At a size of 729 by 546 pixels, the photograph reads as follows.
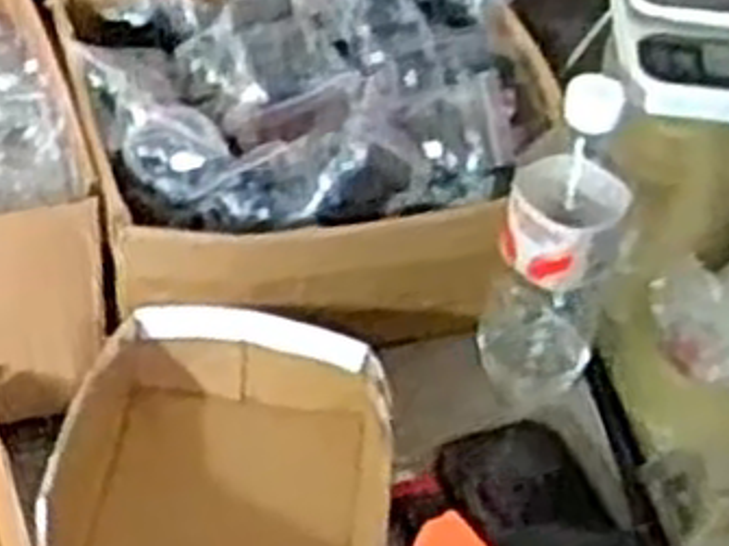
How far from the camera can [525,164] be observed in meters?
0.970

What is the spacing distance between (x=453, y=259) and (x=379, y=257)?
4.4 centimetres

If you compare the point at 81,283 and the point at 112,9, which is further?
the point at 112,9

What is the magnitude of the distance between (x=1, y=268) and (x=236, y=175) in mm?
146

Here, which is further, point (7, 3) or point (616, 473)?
point (7, 3)

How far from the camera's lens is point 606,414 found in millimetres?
981

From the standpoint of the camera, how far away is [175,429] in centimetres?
95.1

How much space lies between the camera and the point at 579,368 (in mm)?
996

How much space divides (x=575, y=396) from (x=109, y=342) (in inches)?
11.27

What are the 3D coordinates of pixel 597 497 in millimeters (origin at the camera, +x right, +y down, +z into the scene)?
(138, 133, 941)

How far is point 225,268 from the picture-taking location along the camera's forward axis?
932mm

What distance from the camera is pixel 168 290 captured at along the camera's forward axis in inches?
36.87

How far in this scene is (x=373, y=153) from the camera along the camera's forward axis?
0.923m

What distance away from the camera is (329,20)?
103.7 cm

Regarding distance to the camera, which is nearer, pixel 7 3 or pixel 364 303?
pixel 364 303

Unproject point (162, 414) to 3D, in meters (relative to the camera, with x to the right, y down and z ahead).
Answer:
(-0.123, 0.086, 0.954)

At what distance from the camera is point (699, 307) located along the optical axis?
1016 mm

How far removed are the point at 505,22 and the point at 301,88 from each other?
163mm

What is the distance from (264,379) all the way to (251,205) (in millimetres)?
105

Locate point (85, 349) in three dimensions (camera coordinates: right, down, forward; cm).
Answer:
(-16.4, 4.5, 92.6)

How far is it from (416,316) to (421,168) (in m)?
0.091
